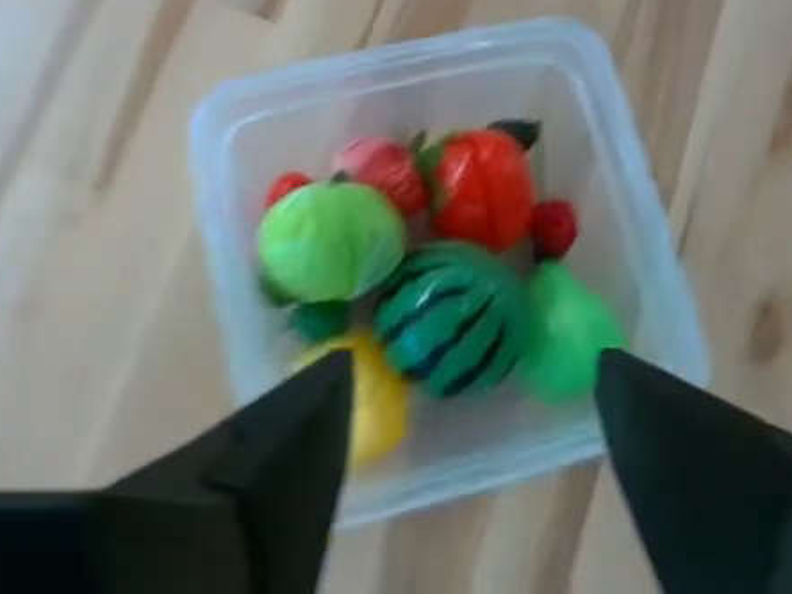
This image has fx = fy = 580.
<question>Which direction, right or left, would a robot push the pale green cabbage to get it to the red tomato at [480, 188]?
A. right B. left</question>
<answer>A.</answer>
<question>In the camera image, is the red tomato at [480, 188] up or down from the striped watermelon?
A. down B. up</question>
<answer>B.</answer>
